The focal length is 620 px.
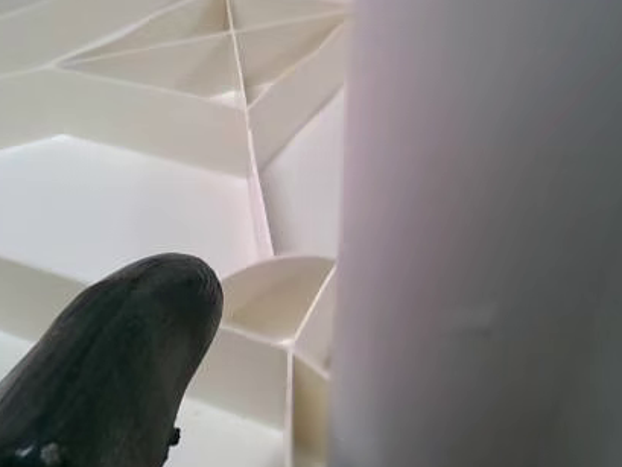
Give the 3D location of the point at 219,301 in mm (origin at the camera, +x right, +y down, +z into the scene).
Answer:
(-14, 11, 98)

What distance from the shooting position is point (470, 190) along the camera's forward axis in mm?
52

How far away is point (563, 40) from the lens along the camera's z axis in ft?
0.14

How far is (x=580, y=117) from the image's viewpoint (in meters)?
0.05

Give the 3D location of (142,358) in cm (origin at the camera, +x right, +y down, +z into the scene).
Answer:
(-2.0, 1.5, 7.4)

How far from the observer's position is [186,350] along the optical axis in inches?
3.31

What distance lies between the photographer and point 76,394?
0.209ft

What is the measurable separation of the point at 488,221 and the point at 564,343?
14mm

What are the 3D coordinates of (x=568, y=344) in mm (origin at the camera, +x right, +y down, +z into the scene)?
(24, 10, 56)

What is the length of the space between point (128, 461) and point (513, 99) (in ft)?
0.18

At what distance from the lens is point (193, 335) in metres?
0.09

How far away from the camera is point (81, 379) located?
6.5 cm

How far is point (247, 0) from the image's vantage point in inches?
14.83

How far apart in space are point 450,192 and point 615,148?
13 mm

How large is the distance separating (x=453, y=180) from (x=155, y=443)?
4.7cm

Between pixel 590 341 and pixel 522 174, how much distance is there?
0.02 metres

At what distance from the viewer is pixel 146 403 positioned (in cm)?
7.3

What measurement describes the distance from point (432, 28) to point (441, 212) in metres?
0.02
